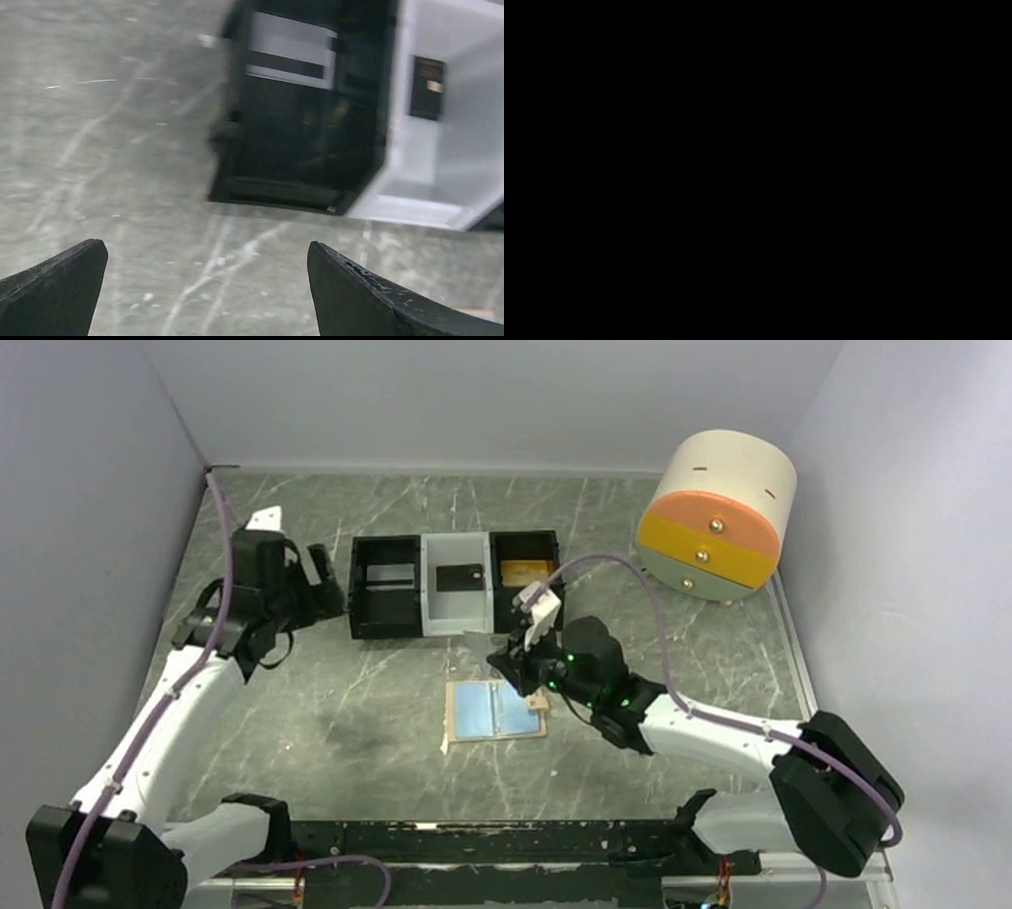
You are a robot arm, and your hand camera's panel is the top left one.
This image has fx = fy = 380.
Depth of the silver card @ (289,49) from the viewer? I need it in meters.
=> 0.34
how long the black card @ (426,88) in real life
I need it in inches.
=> 2
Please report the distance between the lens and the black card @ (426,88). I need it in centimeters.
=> 37
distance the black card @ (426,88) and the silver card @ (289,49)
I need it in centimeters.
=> 14
